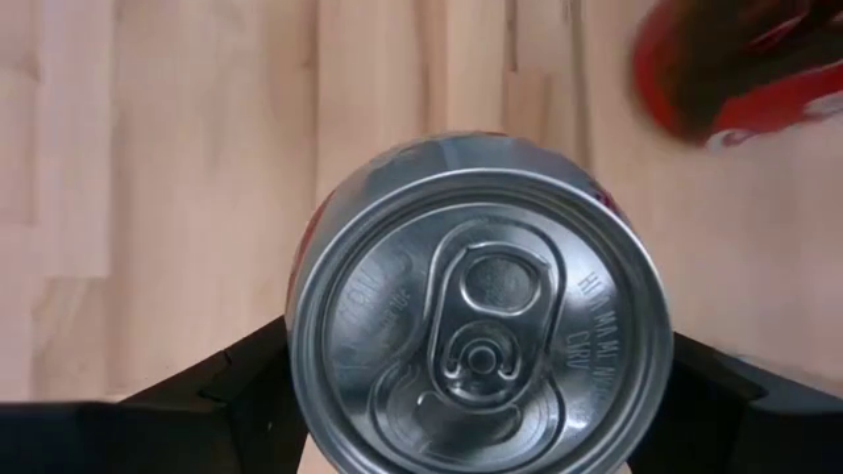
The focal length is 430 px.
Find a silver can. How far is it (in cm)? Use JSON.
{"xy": [481, 346], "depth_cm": 7.0}
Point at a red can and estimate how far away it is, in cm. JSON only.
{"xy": [739, 58], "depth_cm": 12.6}
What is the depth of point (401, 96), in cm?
31.2
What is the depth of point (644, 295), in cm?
6.9
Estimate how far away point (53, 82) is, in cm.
28.6
